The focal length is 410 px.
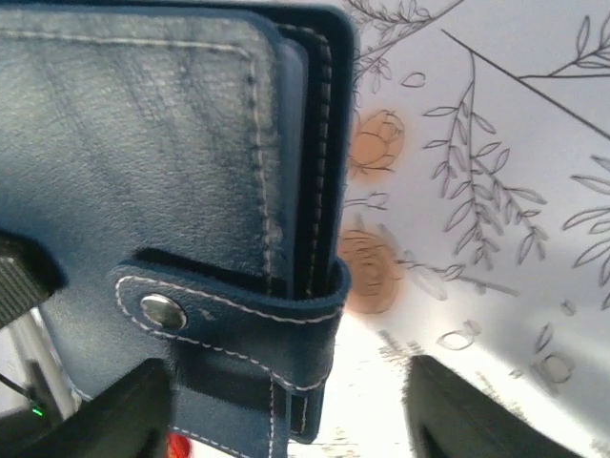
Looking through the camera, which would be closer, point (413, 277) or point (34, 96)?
point (34, 96)

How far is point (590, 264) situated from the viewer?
0.088m

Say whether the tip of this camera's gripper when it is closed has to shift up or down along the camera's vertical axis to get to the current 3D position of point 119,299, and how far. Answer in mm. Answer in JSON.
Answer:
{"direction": "up", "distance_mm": 20}

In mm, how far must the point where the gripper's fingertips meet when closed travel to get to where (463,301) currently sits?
48

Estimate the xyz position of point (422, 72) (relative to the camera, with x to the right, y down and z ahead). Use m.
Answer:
(0.031, -0.042, 0.111)

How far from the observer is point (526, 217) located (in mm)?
96

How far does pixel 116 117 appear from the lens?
0.061 m

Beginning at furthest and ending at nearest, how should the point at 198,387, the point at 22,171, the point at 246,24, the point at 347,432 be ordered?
1. the point at 347,432
2. the point at 198,387
3. the point at 22,171
4. the point at 246,24

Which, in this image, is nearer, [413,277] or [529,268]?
[529,268]

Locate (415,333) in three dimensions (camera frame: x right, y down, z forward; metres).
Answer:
(0.031, 0.030, 0.119)

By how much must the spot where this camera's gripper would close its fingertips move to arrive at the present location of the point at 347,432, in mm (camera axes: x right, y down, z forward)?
(17, 35, 45)

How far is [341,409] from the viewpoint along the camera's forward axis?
141 millimetres

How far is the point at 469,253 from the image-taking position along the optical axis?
0.346 ft

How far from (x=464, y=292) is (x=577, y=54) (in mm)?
58

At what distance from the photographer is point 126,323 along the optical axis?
0.094m

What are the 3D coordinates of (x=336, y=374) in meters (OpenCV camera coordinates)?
(0.011, 0.050, 0.142)

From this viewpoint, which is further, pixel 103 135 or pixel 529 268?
pixel 529 268

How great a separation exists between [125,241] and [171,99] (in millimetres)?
35

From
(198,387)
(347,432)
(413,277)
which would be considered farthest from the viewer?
(347,432)

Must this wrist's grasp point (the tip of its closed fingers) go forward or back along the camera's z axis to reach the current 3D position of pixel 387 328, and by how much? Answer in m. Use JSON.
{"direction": "forward", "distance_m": 0.030}

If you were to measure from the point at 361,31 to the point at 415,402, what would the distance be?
0.102 m

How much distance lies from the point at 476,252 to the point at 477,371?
1.21 inches

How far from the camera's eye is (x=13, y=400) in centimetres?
53.7

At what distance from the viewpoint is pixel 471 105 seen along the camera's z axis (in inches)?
4.03

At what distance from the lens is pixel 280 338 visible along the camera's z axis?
76mm

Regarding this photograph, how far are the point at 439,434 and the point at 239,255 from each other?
0.152 feet

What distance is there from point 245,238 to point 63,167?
3.6 centimetres
